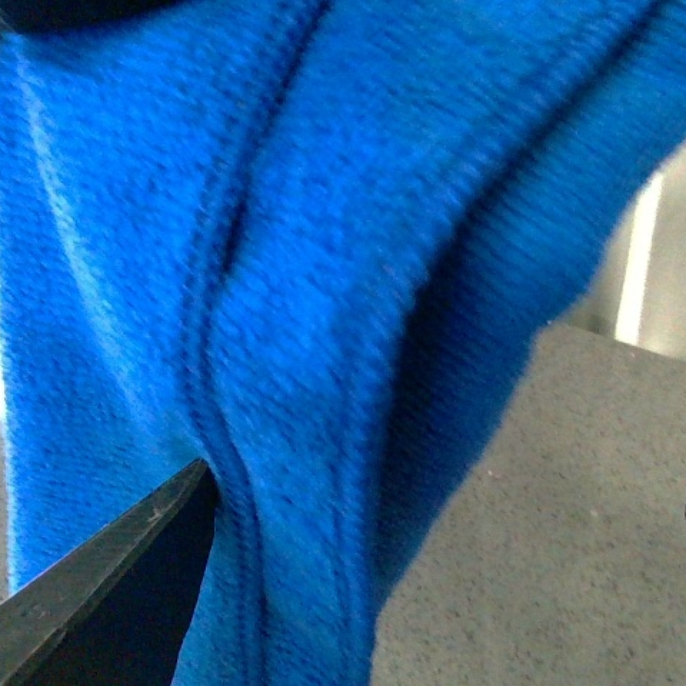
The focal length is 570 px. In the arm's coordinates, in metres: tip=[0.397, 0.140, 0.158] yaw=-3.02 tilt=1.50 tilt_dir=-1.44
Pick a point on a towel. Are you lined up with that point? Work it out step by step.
Towel: pixel (296, 286)
Where the gripper would land if lowered vertically: (438, 477)
Offset right in the image ~ -0.016 m
Offset up in the image ~ -0.005 m, after correcting for the viewing angle (in raw pixels, the point is above the landing spot)
Image right, in the arm's axes = (cos(yaw), sin(yaw)) = (cos(-3.02), sin(-3.02)) = (-0.993, -0.121)
Image up, in the arm's axes = (-sin(yaw), cos(yaw)) = (0.121, -0.993)
Move = offset right * image right + offset up * image up = -0.016 * (-0.993, -0.121) + (-0.005) * (0.121, -0.993) = (0.015, 0.007) m
New position = tip + move = (0.397, 0.140) + (0.015, 0.007) = (0.412, 0.147) m
Length of the move = sqrt(0.015**2 + 0.007**2) = 0.017 m
Lined up (within 0.02 m)? 0.017 < 0.02, so yes
